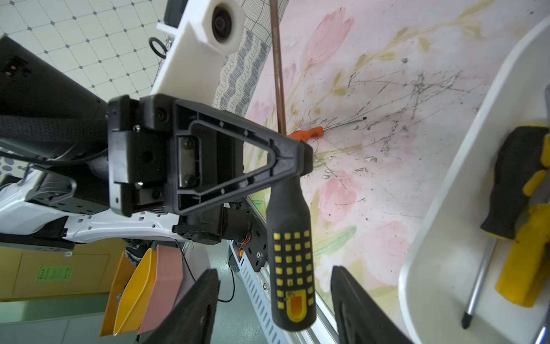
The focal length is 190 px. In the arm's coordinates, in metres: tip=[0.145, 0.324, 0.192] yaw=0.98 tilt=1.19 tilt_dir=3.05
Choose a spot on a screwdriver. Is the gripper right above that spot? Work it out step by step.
Screwdriver: pixel (290, 247)
Where the gripper would land: (281, 278)
Gap right in the image ≈ 0.008 m
Gap up in the image ≈ 0.013 m
Image right, in the arm's axes = (cos(yaw), sin(yaw)) = (cos(0.98), sin(0.98)) = (0.557, 0.830)
Image up, in the arm's axes = (-sin(yaw), cos(yaw)) = (-0.830, 0.557)
Move = gap right · image right + gap up · image up = 0.008 · (0.557, 0.830) + 0.013 · (-0.830, 0.557) = (-0.006, 0.014) m
New position = tip + move = (0.145, 0.324) + (-0.006, 0.014) = (0.139, 0.338) m
Length of the move = √((-0.006)² + 0.014²) = 0.015 m
Lined up (within 0.02 m)? 0.015 < 0.02, so yes
